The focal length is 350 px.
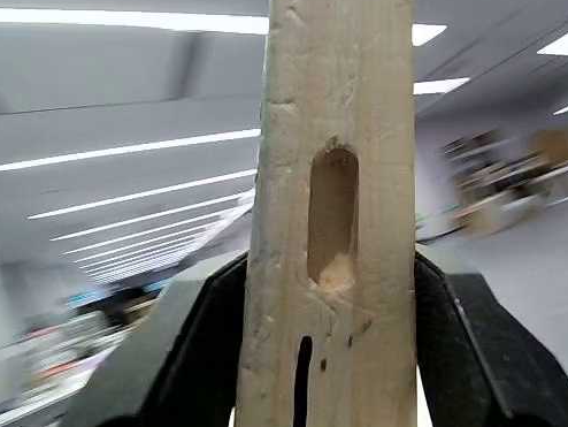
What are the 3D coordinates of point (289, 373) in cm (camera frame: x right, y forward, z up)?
(0.1, 6.9, -3.3)

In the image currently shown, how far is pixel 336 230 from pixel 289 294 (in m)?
0.020

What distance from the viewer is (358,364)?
0.069m

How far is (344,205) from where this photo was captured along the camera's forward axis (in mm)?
83

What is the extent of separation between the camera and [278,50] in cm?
8.6

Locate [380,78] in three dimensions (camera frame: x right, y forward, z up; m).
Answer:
(0.023, 0.084, 0.032)

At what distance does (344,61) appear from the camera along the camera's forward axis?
0.085 metres

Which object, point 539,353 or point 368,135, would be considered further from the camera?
point 368,135

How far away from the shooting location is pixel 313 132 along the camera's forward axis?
3.22 inches

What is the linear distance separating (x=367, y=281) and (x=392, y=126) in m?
0.037

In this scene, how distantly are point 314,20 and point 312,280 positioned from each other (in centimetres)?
6.2

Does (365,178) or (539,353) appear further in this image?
(365,178)

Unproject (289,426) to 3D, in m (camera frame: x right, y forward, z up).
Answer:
(0.001, 0.067, -0.043)

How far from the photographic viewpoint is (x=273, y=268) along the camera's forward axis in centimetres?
7.4

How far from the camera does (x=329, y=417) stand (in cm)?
6.7

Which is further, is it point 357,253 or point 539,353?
point 357,253

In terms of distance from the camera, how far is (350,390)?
68 millimetres

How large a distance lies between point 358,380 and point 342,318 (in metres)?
0.013

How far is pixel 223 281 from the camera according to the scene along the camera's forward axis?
73mm

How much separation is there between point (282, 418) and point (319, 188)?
50 mm
